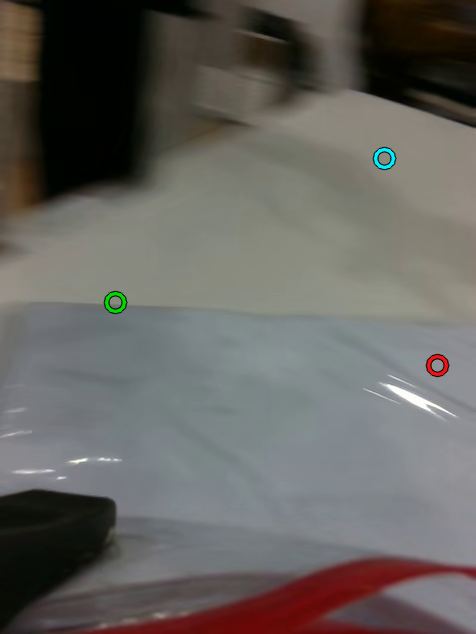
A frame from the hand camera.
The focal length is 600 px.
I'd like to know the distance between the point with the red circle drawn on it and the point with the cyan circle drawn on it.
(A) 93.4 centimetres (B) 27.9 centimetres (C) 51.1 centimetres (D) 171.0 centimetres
B
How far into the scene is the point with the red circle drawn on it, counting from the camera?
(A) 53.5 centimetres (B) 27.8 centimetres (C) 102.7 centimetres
B
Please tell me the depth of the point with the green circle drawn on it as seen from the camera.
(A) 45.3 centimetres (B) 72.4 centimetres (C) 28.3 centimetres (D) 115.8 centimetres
C
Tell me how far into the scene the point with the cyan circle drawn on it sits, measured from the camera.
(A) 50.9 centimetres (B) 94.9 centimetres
A
